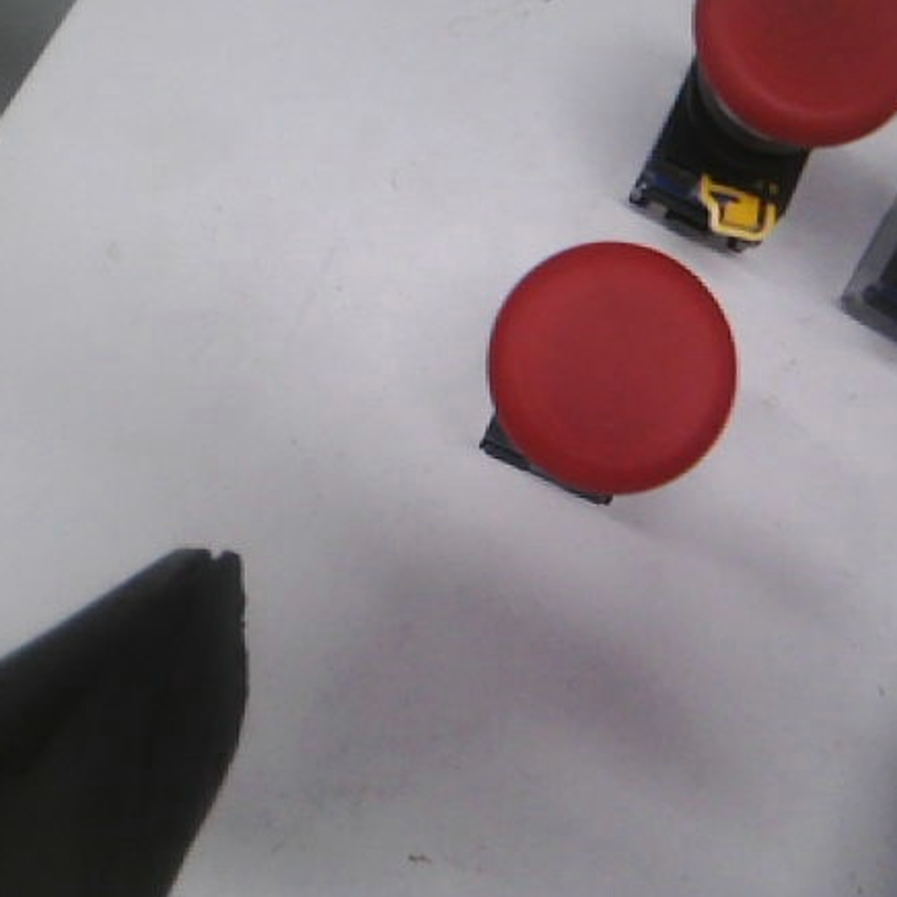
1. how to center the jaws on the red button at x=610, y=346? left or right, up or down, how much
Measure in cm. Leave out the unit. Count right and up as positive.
(+0.5, +2.3)
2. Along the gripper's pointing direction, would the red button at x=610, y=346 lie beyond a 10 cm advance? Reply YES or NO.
NO
